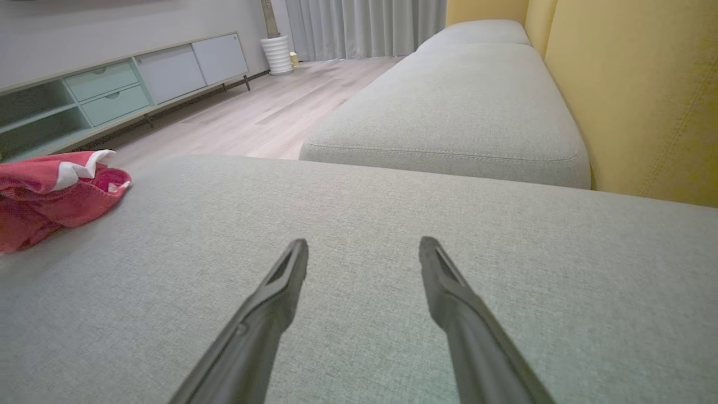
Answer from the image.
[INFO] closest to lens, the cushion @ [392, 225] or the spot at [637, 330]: the spot at [637, 330]
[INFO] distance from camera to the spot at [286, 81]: 2.873 m
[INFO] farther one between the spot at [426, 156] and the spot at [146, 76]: the spot at [146, 76]
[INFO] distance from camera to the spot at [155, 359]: 0.189 m
